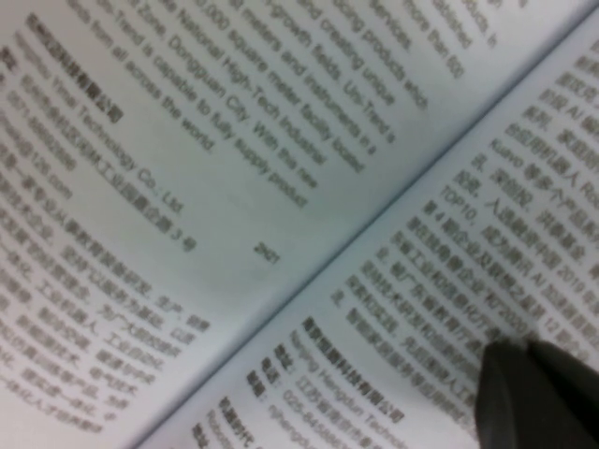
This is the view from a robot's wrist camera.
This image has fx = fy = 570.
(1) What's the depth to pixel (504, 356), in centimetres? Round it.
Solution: approximately 11 centimetres
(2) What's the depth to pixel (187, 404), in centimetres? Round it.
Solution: approximately 14 centimetres
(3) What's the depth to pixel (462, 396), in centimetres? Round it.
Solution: approximately 12 centimetres
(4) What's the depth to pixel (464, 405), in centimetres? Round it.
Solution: approximately 12 centimetres
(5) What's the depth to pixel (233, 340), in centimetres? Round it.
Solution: approximately 13 centimetres
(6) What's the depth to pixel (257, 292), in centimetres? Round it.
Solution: approximately 13 centimetres
